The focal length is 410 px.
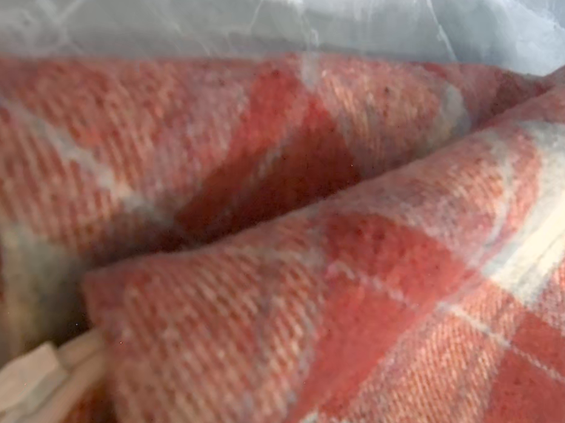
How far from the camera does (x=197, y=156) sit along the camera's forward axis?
0.07 metres

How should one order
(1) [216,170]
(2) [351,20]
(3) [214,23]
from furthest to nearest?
(2) [351,20] → (3) [214,23] → (1) [216,170]

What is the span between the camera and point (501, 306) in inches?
4.45

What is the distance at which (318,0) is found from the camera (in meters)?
0.12

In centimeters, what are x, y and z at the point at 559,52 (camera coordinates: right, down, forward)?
(14.5, -7.7, 22.3)

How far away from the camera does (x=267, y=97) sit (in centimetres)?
7.8

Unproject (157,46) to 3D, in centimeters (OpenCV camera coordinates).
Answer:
(-2.9, -3.5, 9.6)

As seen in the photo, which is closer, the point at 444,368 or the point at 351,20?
the point at 444,368

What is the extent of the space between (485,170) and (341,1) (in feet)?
0.23

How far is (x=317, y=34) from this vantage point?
124 mm

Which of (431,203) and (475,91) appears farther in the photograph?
(475,91)

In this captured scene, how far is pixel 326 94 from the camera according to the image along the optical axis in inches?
3.48

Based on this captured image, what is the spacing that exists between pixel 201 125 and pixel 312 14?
0.230ft

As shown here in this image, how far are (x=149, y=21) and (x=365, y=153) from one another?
0.06 metres

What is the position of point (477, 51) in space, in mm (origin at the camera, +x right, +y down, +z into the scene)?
(81, -61, 176)

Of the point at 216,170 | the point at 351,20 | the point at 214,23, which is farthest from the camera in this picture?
the point at 351,20

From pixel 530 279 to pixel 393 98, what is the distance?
0.06 metres

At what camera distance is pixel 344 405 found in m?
0.09

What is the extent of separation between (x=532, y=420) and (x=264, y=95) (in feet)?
0.44

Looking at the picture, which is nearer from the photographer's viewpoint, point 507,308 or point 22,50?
point 22,50

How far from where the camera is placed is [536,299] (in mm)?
120

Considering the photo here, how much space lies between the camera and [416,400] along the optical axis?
105 mm
